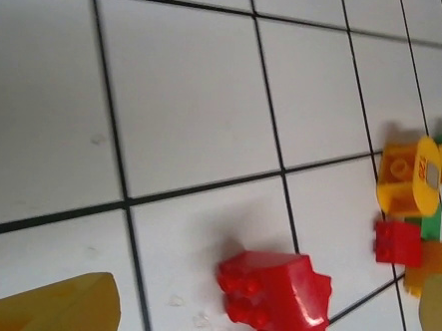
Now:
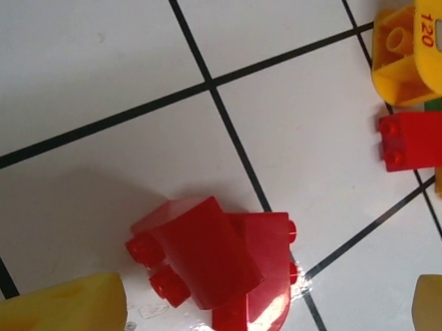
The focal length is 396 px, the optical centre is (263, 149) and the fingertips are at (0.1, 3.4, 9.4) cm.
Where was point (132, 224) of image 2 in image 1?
[220, 263]
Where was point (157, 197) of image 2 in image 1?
[239, 246]
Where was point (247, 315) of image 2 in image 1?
out of view
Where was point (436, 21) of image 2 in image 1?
[427, 162]
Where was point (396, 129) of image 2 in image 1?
[389, 232]
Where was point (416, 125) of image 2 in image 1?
[402, 232]
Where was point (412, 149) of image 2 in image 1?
[398, 249]
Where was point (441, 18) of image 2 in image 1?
[430, 161]
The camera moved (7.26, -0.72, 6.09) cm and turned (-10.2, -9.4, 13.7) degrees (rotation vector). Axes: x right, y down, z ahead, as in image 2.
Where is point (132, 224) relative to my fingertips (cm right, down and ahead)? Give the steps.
Match in image 1: (220, 263)
Lens distortion: small
Without the rotation = (220, 263) rotated by (10.2, 9.4, -13.7) degrees = (304, 189)
Shift in x = 304 − 132 = 172 px
Pixels from centre = 304 − 263 = 41 px
Depth = (focal length × move right − pixels from centre × move ahead) ÷ shift = (396 × 7.26 − 41 × 6.09) ÷ 172 = (2874.96 − 249.69) ÷ 172 = 2625.27 ÷ 172 = 15.3 cm
Right of the camera = (x − centre x) × depth ÷ focal length = (132 − 263) × 15.3 ÷ 396 = -5.1 cm
Down from the camera = (y − centre y) × depth ÷ focal length = (224 − 149) × 15.3 ÷ 396 = 2.9 cm
From the fingertips = (right, down, depth) − fingertips = (-5.1, 2.9, 15.3) − (0.1, 3.4, 9.4) = (-5.2, -0.5, 5.9) cm
Would the fingertips close on that exact spot? no
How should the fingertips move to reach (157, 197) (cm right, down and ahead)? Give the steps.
Match in image 1: (239, 246)
Lens distortion: small
Without the rotation = (239, 246) rotated by (10.2, 9.4, -13.7) degrees = (318, 170)
Shift in x = 318 − 157 = 161 px
Pixels from centre = 318 − 263 = 55 px
Depth = (focal length × move right − pixels from centre × move ahead) ÷ shift = (396 × 7.26 − 55 × 6.09) ÷ 161 = (2874.96 − 334.95) ÷ 161 = 2540.01 ÷ 161 = 15.8 cm
Right of the camera = (x − centre x) × depth ÷ focal length = (157 − 263) × 15.8 ÷ 396 = -4.2 cm
Down from the camera = (y − centre y) × depth ÷ focal length = (197 − 149) × 15.8 ÷ 396 = 1.9 cm
From the fingertips = (right, down, depth) − fingertips = (-4.2, 1.9, 15.8) − (0.1, 3.4, 9.4) = (-4.3, -1.5, 6.4) cm
Would the fingertips close on that exact spot? no
